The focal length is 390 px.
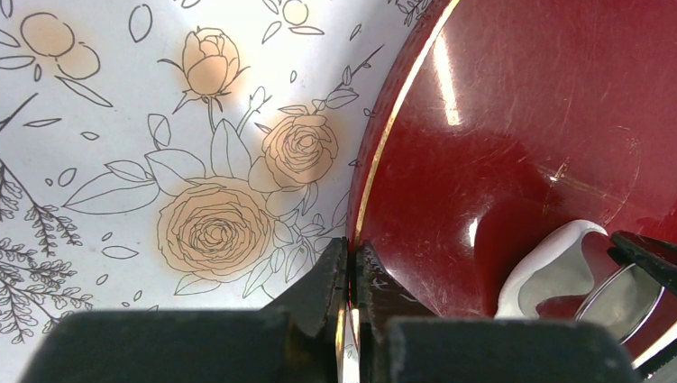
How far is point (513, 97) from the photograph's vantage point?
15.2 centimetres

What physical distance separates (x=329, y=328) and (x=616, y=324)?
0.180 metres

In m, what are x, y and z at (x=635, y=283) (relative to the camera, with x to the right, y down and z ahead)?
(0.141, 0.043, 0.174)

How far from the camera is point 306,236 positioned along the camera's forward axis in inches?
5.97

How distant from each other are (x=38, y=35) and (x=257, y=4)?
55 millimetres

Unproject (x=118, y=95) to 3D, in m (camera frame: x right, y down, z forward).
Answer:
(-0.061, -0.027, 0.110)

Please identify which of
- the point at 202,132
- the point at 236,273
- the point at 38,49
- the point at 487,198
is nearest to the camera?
the point at 38,49

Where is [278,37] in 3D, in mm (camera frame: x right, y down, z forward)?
(-18, -47, 119)

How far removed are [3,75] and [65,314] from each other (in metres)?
0.076

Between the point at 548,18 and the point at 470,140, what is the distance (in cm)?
5.3

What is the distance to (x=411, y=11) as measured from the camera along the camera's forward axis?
0.130m

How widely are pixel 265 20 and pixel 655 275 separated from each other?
183 mm

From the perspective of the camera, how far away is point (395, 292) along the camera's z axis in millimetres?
90

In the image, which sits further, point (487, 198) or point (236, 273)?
point (487, 198)

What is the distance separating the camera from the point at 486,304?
0.659ft

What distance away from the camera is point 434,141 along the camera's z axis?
0.484 feet

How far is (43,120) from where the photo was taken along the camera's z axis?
0.350 feet

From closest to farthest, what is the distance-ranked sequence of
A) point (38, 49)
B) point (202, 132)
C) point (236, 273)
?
1. point (38, 49)
2. point (202, 132)
3. point (236, 273)

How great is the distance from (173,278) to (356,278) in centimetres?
7.2

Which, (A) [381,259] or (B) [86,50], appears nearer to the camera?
(B) [86,50]

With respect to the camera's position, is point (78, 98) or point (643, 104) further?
point (643, 104)

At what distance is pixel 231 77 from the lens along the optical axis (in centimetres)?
11.9

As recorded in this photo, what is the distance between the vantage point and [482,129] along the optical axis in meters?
0.154
